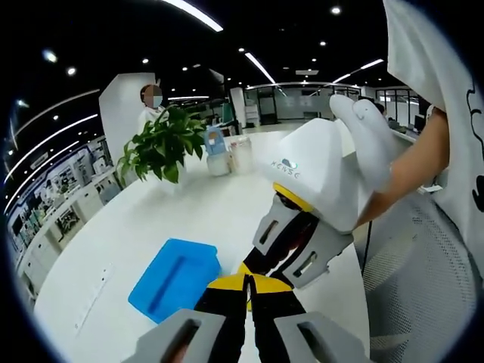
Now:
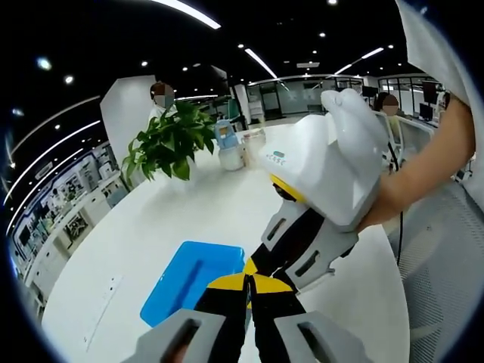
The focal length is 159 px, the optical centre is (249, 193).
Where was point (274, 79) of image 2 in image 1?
[272, 84]
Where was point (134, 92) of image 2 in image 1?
[133, 88]
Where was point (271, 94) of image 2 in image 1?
[268, 99]
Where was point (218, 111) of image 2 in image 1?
[214, 113]
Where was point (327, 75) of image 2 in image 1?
[326, 83]
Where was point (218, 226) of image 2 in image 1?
[201, 227]
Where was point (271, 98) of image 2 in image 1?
[267, 103]
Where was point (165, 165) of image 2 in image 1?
[157, 167]
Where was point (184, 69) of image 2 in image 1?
[184, 69]
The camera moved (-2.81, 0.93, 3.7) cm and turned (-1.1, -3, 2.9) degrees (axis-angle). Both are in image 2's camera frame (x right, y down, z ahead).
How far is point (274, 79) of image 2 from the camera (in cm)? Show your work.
In image 1: (272, 84)
Lens distortion: too large to triangulate
Estimated depth ≈ 459.5 cm
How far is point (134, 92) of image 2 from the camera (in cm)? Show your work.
In image 1: (133, 88)
Lens distortion: too large to triangulate
Estimated depth ≈ 214.2 cm
